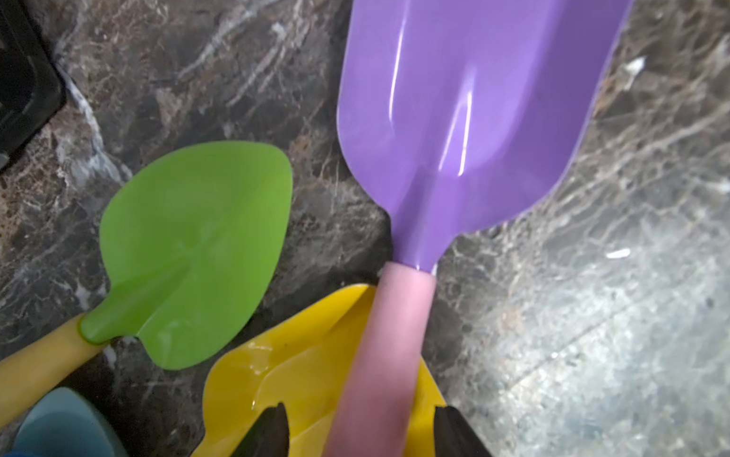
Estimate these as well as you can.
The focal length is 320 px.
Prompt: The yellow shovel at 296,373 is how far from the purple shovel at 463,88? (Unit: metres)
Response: roughly 0.110 metres

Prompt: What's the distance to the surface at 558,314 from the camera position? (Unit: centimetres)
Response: roughly 10.3 centimetres

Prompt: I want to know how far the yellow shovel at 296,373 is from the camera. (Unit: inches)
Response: roughly 4.7 inches

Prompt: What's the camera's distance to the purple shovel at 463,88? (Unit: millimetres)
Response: roughly 102 millimetres

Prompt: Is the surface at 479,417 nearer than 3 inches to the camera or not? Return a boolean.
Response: false

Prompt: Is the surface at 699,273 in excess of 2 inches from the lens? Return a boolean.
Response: true

